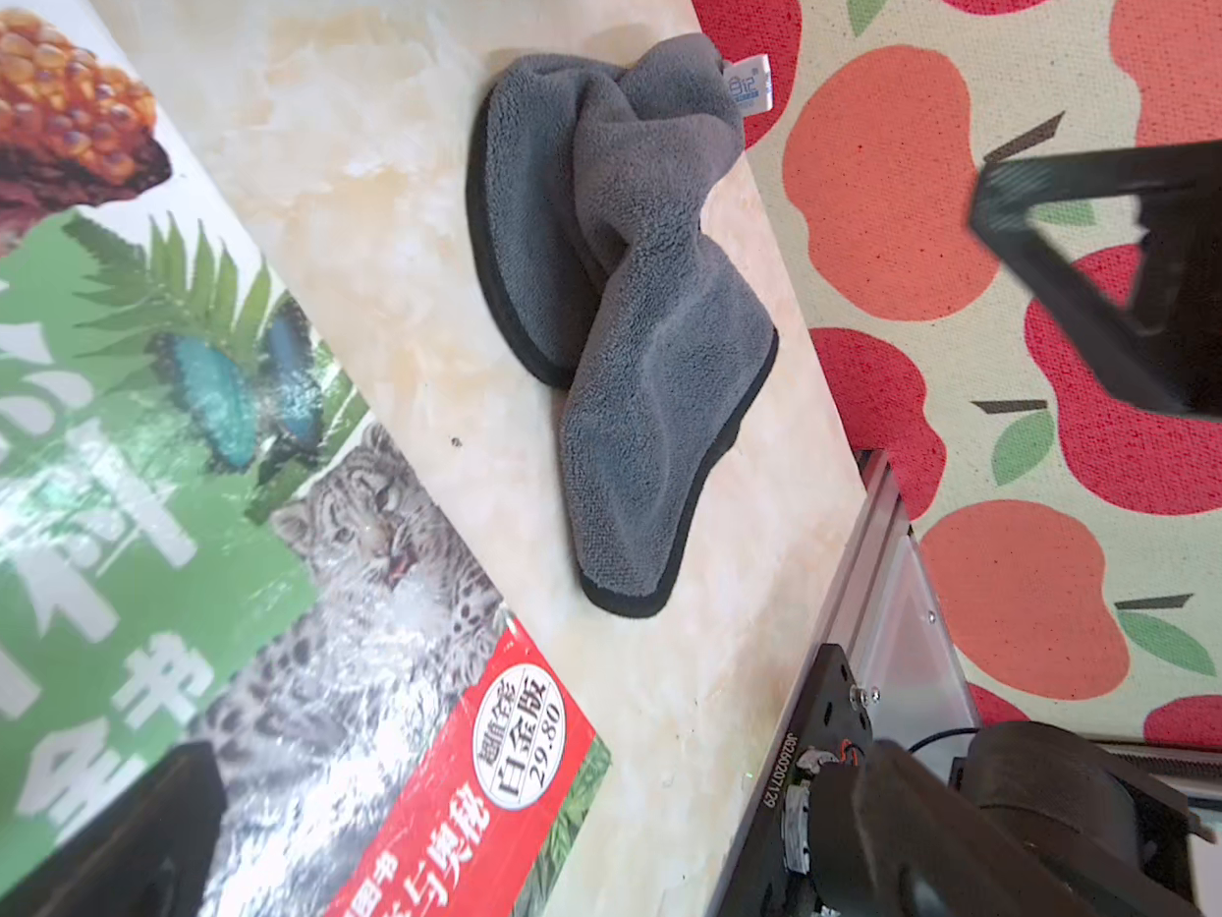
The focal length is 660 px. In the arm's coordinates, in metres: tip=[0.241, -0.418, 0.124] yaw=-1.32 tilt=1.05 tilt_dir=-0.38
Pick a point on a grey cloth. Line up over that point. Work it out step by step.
Grey cloth: pixel (626, 311)
Going straight down, the gripper lands at: (287, 715)
Gap right in the picture ≈ 0.109 m
Gap up in the picture ≈ 0.123 m
Picture right, in the arm's axes = (cos(yaw), sin(yaw)) = (cos(-1.32), sin(-1.32)) = (0.248, -0.969)
Picture up, in the arm's axes = (-sin(yaw), cos(yaw)) = (0.969, 0.248)
Move = gap right · picture right + gap up · picture up = 0.109 · (0.248, -0.969) + 0.123 · (0.969, 0.248) = (0.146, -0.075) m
New position = tip + move = (0.241, -0.418) + (0.146, -0.075) = (0.387, -0.493) m
Length of the move = √(0.146² + (-0.075)²) = 0.164 m
Lined up before moving (within 0.02 m)? 0.164 ≥ 0.02, so no
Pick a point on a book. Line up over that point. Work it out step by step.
Book: pixel (24, 519)
Going straight down, the gripper lands at: (287, 715)
Gap right in the picture ≈ -0.056 m
Gap up in the picture ≈ 0.036 m
Picture right, in the arm's axes = (cos(yaw), sin(yaw)) = (cos(-1.32), sin(-1.32)) = (0.248, -0.969)
Picture up, in the arm's axes = (-sin(yaw), cos(yaw)) = (0.969, 0.248)
Move = gap right · picture right + gap up · picture up = -0.056 · (0.248, -0.969) + 0.036 · (0.969, 0.248) = (0.021, 0.063) m
New position = tip + move = (0.241, -0.418) + (0.021, 0.063) = (0.262, -0.355) m
Length of the move = √(0.021² + 0.063²) = 0.066 m
Lined up before moving (within 0.02 m)? 0.066 ≥ 0.02, so no
